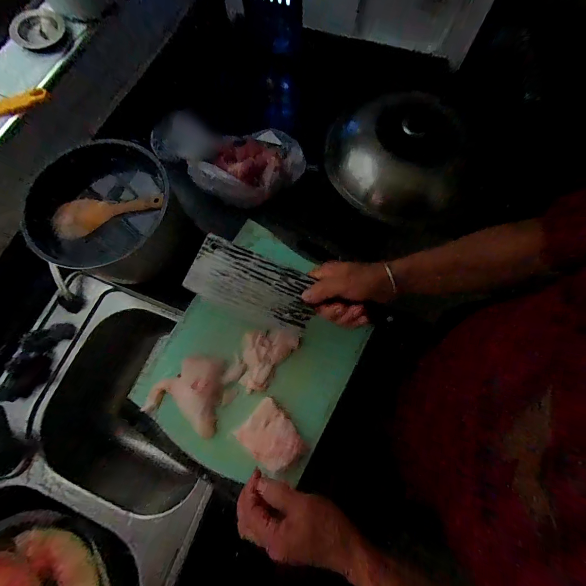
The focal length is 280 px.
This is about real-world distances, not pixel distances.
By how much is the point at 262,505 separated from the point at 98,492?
34.6 centimetres

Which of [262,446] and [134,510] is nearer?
[262,446]

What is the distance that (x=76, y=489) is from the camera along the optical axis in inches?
18.02

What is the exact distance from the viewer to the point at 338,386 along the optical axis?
437 mm

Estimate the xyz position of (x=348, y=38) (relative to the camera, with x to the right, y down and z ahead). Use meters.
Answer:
(0.129, -0.598, 0.652)

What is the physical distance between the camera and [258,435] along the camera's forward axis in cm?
41.6

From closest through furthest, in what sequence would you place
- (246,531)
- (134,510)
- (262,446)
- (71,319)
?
1. (246,531)
2. (262,446)
3. (134,510)
4. (71,319)

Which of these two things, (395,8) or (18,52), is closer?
(18,52)

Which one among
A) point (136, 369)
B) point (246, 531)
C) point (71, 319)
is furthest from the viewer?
point (136, 369)

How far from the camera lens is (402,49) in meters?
0.644

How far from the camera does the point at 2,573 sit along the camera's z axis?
0.465m

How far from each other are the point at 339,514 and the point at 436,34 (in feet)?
2.890

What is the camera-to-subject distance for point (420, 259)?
0.361 m

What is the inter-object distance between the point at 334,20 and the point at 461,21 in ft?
0.860

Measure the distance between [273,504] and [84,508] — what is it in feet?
1.221

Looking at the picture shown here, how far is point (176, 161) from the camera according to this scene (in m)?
0.486

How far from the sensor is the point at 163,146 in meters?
0.469

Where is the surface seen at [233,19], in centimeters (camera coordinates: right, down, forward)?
(-14.7, -68.0, 69.1)

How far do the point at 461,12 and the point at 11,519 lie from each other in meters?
1.268

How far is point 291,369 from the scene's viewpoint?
45.2cm

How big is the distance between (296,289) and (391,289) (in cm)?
12.3

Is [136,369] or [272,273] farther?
[136,369]

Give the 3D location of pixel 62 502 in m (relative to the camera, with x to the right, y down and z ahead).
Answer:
(-0.379, 0.344, 0.458)
